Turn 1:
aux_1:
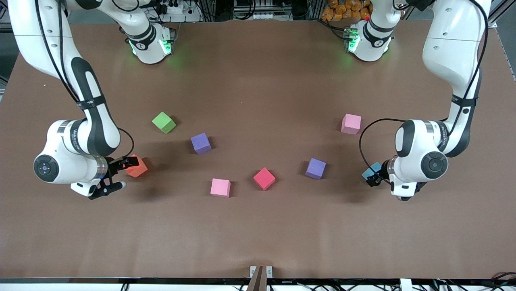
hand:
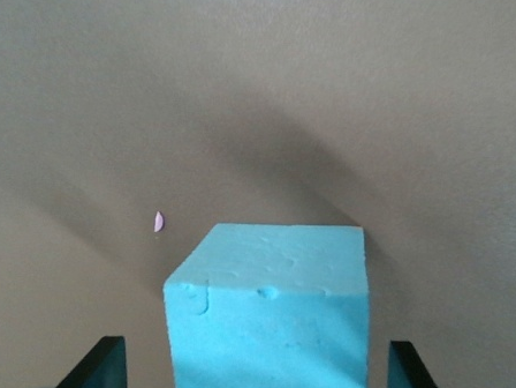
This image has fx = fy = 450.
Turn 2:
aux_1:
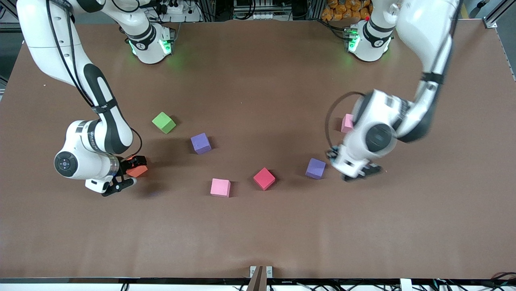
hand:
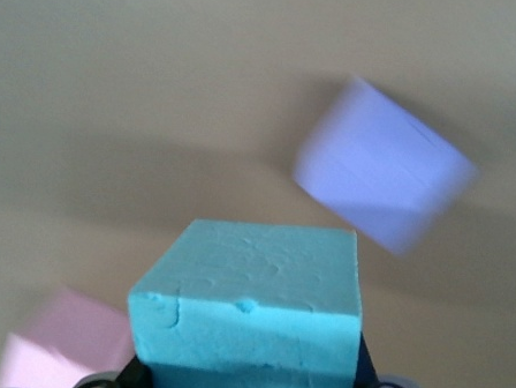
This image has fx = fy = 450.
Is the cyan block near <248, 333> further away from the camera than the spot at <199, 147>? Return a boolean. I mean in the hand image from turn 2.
false
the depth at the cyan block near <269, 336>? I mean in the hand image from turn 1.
13.0 centimeters
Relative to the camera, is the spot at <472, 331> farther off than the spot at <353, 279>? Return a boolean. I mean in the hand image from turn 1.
true
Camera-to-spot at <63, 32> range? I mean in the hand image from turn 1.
18.0 centimeters
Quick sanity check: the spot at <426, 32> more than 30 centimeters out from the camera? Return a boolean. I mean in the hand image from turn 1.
false
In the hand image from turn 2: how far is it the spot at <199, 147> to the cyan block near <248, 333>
18.3 centimeters
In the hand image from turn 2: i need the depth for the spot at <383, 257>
29.1 centimeters
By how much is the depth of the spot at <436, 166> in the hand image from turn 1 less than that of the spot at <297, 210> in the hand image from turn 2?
12.5 centimeters
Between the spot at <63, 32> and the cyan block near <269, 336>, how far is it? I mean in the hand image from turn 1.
14.1 centimeters
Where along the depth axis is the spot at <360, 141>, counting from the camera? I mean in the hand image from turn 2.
20.0 centimeters
